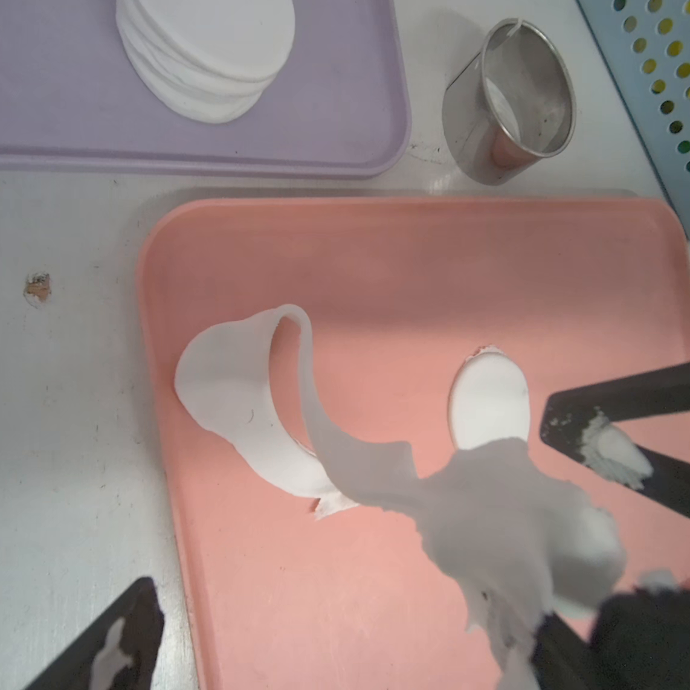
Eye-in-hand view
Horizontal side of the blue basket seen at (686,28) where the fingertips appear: left
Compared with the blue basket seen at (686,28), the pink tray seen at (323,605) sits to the left in the photo.
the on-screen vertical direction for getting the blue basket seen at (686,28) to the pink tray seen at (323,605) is down
